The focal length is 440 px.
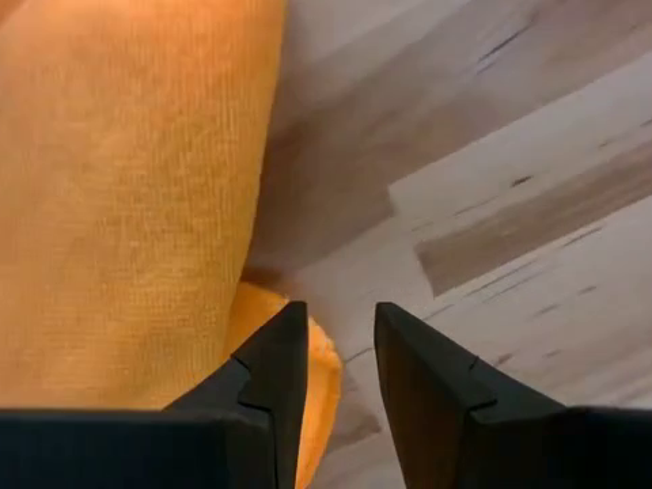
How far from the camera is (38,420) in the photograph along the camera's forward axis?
0.033 meters

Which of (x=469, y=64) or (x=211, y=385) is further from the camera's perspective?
(x=469, y=64)

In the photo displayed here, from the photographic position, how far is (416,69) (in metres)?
0.136

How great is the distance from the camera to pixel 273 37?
4.21 inches

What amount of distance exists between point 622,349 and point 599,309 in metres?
0.022

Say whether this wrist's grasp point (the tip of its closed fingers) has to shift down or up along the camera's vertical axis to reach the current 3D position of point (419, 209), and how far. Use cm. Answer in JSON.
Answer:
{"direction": "up", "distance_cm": 3.2}

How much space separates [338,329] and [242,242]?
0.195 feet

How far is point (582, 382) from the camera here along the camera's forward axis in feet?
0.584

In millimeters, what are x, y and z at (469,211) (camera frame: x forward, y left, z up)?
(151, -48, 11)

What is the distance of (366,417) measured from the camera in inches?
6.90

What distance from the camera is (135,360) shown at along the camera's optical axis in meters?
0.117

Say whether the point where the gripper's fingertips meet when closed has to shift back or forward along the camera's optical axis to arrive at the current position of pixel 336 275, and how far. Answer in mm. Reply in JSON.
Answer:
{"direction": "forward", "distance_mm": 45}

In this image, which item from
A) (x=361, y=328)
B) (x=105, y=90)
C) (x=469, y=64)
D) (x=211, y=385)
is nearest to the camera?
(x=211, y=385)

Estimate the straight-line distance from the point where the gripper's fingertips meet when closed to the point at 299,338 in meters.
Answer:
0.029

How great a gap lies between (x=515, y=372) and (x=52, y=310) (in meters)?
0.162

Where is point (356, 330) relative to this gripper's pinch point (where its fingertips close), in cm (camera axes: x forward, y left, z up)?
(5.3, -0.6, -1.2)

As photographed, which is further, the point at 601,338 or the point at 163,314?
the point at 601,338

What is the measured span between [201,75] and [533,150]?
0.352ft

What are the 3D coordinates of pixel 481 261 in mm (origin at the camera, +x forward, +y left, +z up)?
(158, -55, -6)

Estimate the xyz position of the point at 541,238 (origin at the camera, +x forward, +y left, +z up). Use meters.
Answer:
(0.157, -0.075, 0.002)

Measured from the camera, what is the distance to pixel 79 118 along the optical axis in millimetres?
100

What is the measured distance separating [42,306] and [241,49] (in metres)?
0.083

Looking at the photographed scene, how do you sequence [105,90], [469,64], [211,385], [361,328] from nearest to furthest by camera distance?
[211,385]
[105,90]
[469,64]
[361,328]

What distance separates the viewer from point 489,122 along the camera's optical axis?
0.143m

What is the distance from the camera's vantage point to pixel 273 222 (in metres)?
0.147

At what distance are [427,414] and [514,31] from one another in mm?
119

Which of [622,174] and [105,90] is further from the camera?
[622,174]
